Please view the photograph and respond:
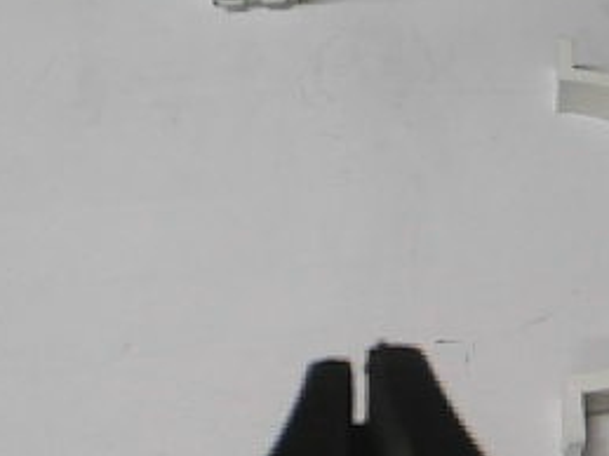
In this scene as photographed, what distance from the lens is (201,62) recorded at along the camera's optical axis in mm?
459

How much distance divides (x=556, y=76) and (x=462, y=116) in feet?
0.125

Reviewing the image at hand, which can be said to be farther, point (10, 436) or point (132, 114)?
point (132, 114)

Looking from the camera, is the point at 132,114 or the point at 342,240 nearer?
the point at 342,240

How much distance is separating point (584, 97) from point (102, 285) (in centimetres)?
18.5

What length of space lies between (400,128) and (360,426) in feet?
1.103

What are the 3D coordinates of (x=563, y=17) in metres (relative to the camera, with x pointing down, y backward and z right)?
(-0.082, -0.445, 0.101)

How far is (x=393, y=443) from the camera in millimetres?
95

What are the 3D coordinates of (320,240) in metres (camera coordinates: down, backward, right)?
(0.005, -0.412, 0.006)

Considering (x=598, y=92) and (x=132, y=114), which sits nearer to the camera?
(x=598, y=92)

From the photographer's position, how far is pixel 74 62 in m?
0.467

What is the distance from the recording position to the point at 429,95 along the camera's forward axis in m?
0.437

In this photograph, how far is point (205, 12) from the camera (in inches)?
18.52

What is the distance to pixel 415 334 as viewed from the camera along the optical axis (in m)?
0.390

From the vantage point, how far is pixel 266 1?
46.1cm

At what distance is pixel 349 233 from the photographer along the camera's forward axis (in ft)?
1.352

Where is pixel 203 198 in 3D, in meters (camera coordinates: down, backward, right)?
(-0.011, -0.428, -0.037)

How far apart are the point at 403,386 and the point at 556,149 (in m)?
0.325

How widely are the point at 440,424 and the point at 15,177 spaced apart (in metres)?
0.368

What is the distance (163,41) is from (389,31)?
0.092m

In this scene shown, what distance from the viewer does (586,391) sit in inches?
13.89
